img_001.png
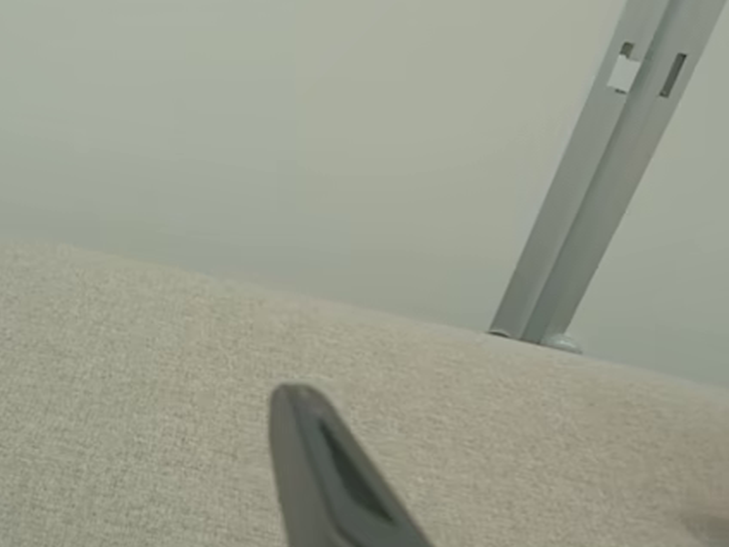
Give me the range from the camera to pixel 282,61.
Its depth is about 708 millimetres.
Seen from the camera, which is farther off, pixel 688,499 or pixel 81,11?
Pixel 81,11, by depth.
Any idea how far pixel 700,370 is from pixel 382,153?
roughly 354 millimetres
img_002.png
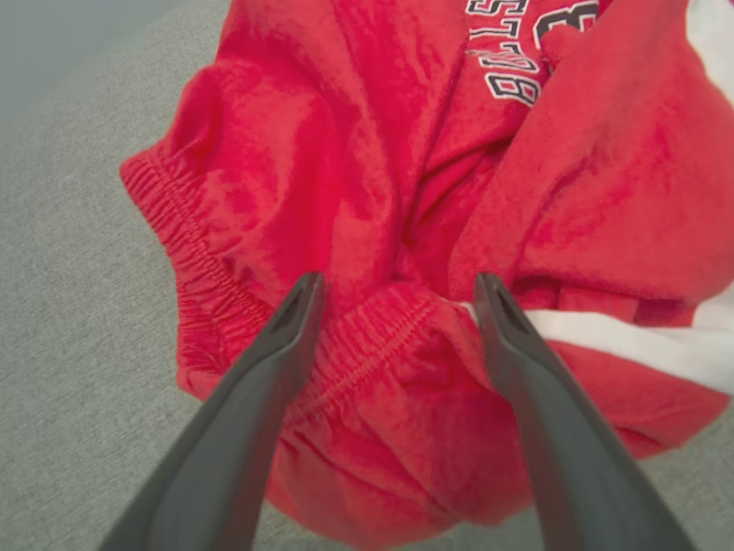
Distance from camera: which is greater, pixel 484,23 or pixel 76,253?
It's pixel 76,253.
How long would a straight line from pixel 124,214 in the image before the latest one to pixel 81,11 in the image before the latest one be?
About 171 millimetres.
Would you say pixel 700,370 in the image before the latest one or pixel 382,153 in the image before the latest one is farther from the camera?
The farther one is pixel 700,370 in the image before the latest one.
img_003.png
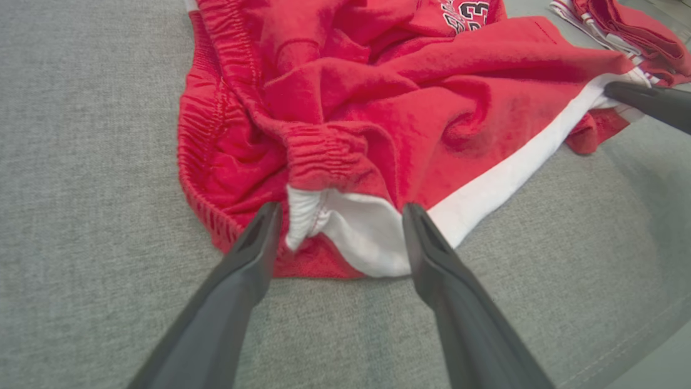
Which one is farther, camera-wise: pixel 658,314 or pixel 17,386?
Pixel 658,314, by depth.
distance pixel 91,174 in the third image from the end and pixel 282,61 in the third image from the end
roughly 181 millimetres
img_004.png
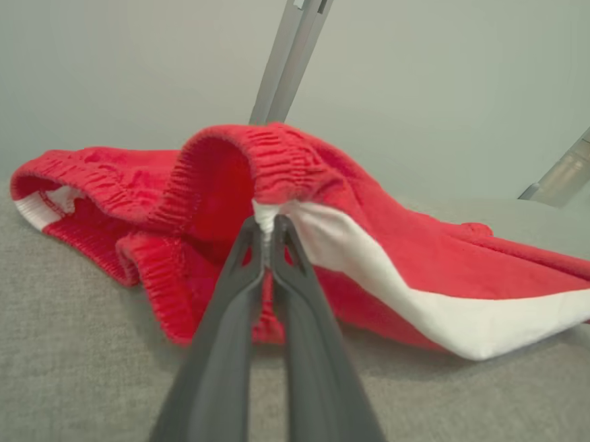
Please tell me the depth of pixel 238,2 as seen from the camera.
The depth is 380 millimetres.
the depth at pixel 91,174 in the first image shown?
Roughly 709 millimetres.
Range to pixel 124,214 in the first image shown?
Its depth is about 726 millimetres.
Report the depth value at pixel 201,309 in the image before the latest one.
66 millimetres, roughly.
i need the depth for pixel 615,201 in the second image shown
106 millimetres from the camera.
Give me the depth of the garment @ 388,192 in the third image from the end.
About 126 millimetres.
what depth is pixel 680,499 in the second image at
Close to 107 millimetres.
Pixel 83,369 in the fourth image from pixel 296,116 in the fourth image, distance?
Estimated: 500 millimetres.
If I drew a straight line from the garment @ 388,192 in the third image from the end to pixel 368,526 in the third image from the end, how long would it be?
Somewhere around 105 millimetres.
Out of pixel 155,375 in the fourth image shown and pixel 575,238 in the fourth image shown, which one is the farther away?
The farther one is pixel 575,238 in the fourth image shown.
